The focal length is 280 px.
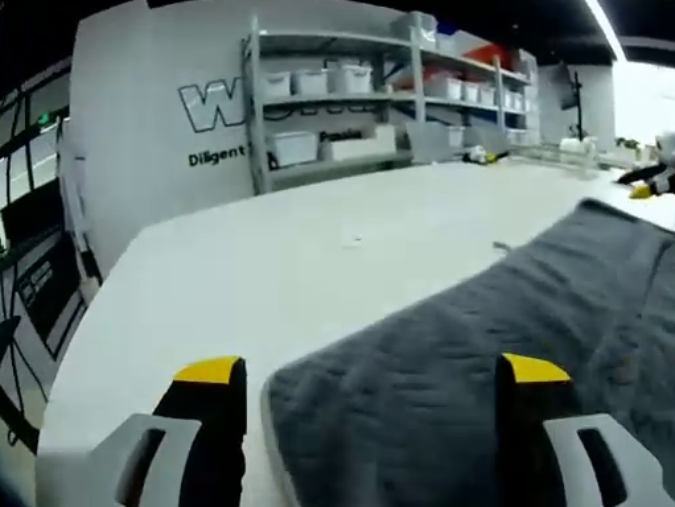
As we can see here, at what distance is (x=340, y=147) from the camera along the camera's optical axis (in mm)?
2306

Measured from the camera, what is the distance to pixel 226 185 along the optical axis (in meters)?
2.364

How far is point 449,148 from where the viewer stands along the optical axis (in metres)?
2.437

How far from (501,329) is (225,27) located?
293.1 centimetres

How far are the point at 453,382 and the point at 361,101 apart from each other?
297.1 cm

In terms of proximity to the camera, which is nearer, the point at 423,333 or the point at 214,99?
the point at 423,333

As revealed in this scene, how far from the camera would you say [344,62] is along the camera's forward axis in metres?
2.449

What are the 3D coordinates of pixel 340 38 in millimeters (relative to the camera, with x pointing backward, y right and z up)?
(-1858, -32, 1795)

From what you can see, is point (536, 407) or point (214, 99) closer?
point (536, 407)

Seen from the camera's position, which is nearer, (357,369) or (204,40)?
(357,369)

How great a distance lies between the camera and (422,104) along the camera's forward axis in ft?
7.367

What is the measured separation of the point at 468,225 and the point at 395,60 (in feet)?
10.251

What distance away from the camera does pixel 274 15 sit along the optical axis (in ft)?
6.426

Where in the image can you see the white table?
(311, 252)

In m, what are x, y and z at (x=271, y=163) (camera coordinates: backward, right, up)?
(-2.193, -0.558, 0.736)

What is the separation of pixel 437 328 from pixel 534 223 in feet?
1.170

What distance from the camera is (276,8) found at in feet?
6.370

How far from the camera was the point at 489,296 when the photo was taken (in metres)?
0.251
